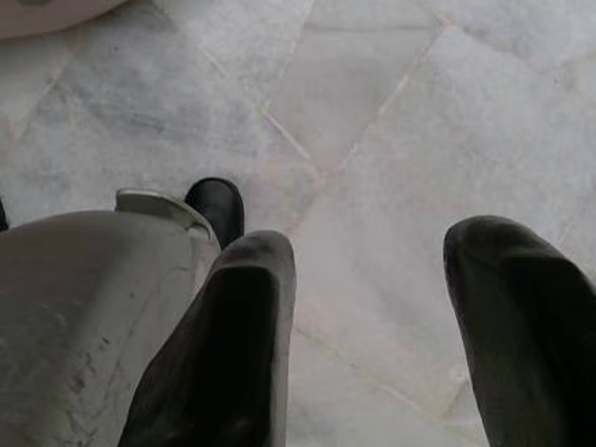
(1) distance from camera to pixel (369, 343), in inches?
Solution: 25.1
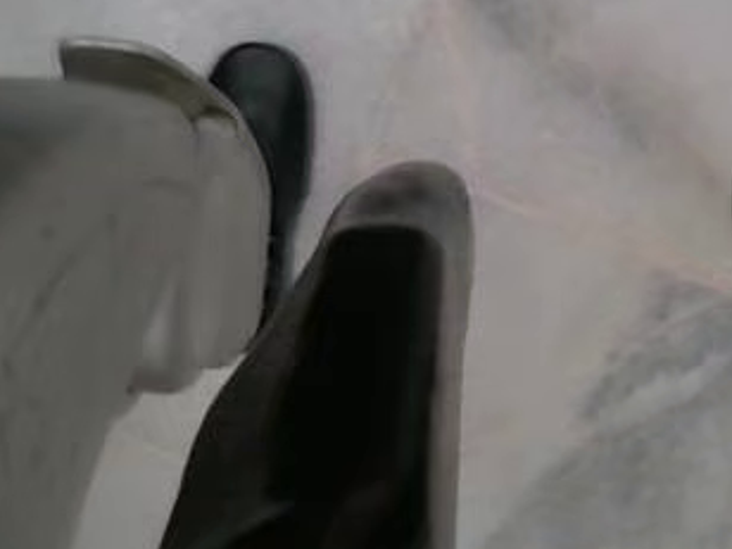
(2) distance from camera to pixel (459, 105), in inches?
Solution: 23.5
